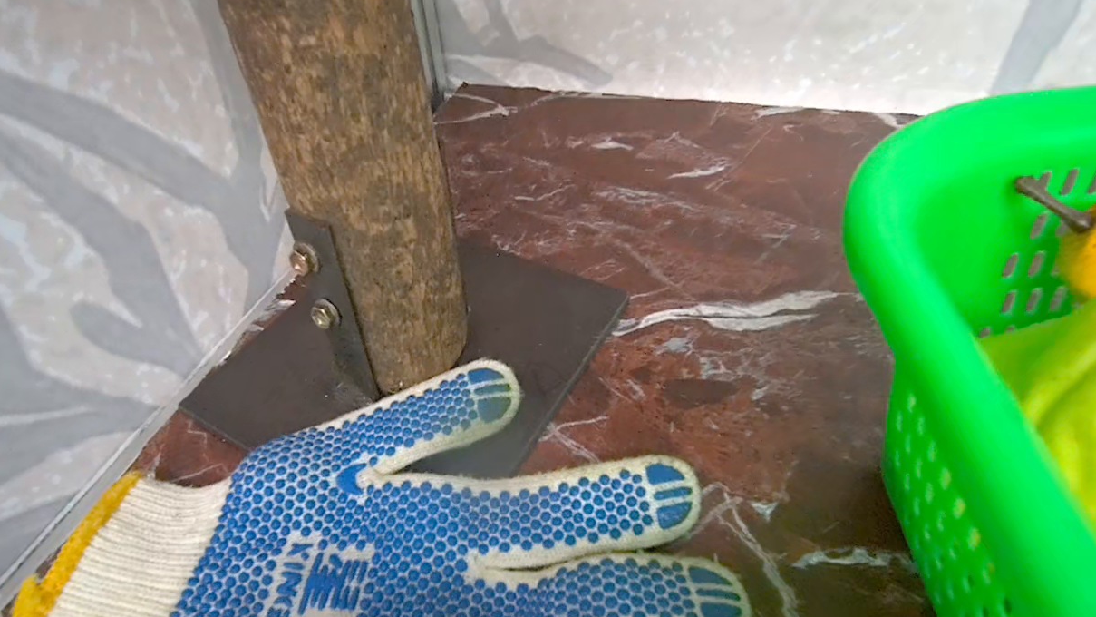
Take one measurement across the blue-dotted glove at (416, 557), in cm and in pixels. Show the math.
Physical size ~ 21.3 cm
Endpoints: (84, 523), (745, 592)
Size in pixels = sqrt((745 - 84)**2 + (592 - 523)**2) = 665 px
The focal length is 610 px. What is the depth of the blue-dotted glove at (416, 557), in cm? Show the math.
Depth = focal length * physical size / size in pixels = 610 * 21.3 / 665 = 19.5 cm
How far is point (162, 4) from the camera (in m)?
0.296
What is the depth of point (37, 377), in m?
0.274
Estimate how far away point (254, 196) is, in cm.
36.7
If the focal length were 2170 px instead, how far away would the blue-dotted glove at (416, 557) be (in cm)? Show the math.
Depth = focal length * physical size / size in pixels = 2170 * 21.3 / 665 = 69.5 cm
